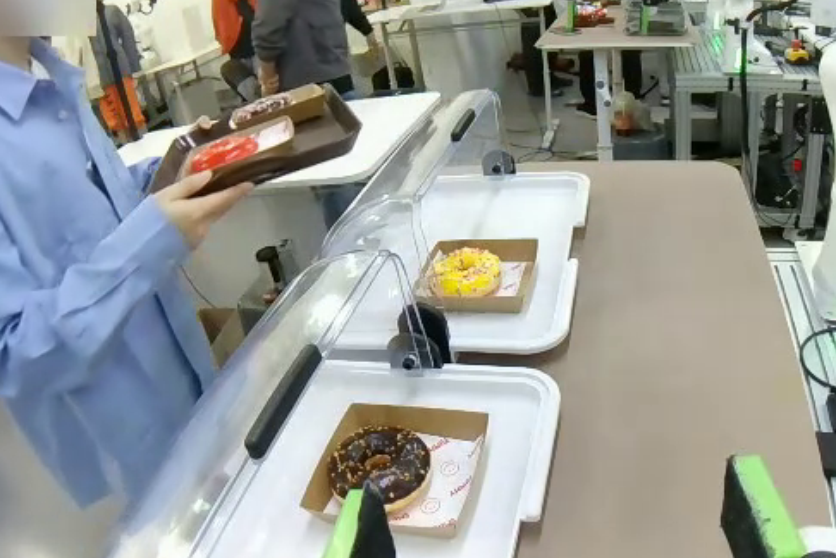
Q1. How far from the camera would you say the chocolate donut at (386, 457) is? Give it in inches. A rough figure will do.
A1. Around 21 in.

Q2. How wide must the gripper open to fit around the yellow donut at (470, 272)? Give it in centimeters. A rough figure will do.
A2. I'd put it at 8 cm.

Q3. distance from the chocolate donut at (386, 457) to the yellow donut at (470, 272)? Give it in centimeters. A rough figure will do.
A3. Roughly 29 cm.

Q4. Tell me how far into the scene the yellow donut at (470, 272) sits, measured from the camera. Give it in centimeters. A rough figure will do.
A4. 77 cm or so.

